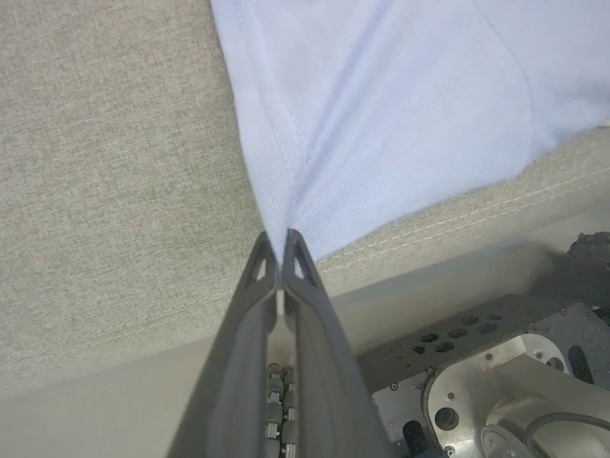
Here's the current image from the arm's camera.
<question>In this picture, how far from the camera is the spot at pixel (340, 148) (centimetres)? Answer in a sentence.</question>
<answer>Seen from the camera, the spot at pixel (340, 148) lies at a depth of 12.8 cm.</answer>
<question>Which is farther out, the spot at pixel (316, 163) or the spot at pixel (322, 372)? Answer in a sentence.</question>
<answer>Comparing how far the spot at pixel (316, 163) and the spot at pixel (322, 372) are from the camera, the farther is the spot at pixel (316, 163).</answer>
<question>Distance of the spot at pixel (465, 217) from the lens (centimetres)? Answer in a sentence.</question>
<answer>The camera is separated from the spot at pixel (465, 217) by 17.9 cm.</answer>
<question>How far is the spot at pixel (516, 276) from where the picture was taken (centimetres)? Answer in a sentence.</question>
<answer>The camera is separated from the spot at pixel (516, 276) by 52.5 cm.</answer>
<question>Estimate the real-world distance between the spot at pixel (340, 148) and the spot at pixel (322, 372). (in centimetres) Answer in a sentence.</question>
<answer>As the crow flies, the spot at pixel (340, 148) to the spot at pixel (322, 372) is 9.0 cm.</answer>
<question>Measure how far the spot at pixel (465, 217) and the spot at pixel (194, 176) are from each other. (in centimetres) Answer in a sentence.</question>
<answer>distance from the spot at pixel (465, 217) to the spot at pixel (194, 176) is roughly 14.6 cm</answer>
<question>Tell me how far into the scene the spot at pixel (194, 176) sits, measured from the camera. (in centimetres) Answer in a sentence.</question>
<answer>The camera is separated from the spot at pixel (194, 176) by 14.1 cm.</answer>
